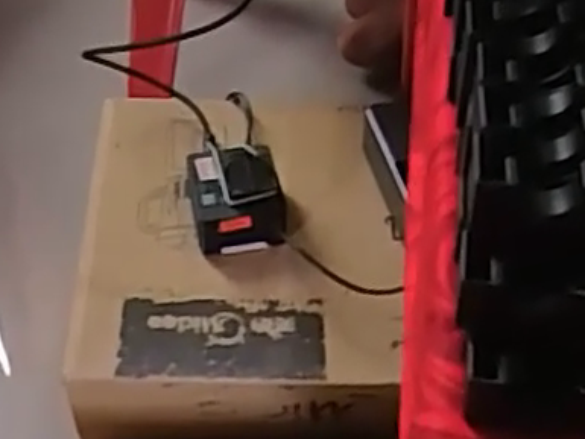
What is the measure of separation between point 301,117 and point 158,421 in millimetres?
336

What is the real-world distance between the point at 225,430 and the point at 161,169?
0.793 ft

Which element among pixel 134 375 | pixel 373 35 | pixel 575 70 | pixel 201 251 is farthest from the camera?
pixel 373 35

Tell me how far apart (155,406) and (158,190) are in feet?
0.678

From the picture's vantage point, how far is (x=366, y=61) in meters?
1.353

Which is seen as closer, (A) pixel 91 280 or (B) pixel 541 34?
(B) pixel 541 34

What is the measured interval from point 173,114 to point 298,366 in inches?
11.67

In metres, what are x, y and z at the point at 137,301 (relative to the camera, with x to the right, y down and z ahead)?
(-0.123, 0.065, 0.800)

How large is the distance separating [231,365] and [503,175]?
0.451 meters

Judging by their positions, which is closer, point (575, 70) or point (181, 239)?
point (575, 70)

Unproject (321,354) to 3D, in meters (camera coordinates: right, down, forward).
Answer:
(0.022, 0.103, 0.780)

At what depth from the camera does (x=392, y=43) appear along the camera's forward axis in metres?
1.309

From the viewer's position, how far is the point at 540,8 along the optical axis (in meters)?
0.432

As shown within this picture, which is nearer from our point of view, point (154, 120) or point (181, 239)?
point (181, 239)

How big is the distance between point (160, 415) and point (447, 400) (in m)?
0.424

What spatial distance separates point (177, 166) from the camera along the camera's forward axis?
2.927 feet

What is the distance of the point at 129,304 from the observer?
0.798m

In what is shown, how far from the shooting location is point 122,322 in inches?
30.99

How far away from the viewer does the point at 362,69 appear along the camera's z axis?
1356 millimetres

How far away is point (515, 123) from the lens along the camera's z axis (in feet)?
1.204

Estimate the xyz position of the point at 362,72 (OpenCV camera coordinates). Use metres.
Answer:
(0.092, -0.196, 1.350)

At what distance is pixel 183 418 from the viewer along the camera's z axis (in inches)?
30.79

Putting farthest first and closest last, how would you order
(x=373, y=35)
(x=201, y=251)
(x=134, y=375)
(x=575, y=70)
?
(x=373, y=35), (x=201, y=251), (x=134, y=375), (x=575, y=70)
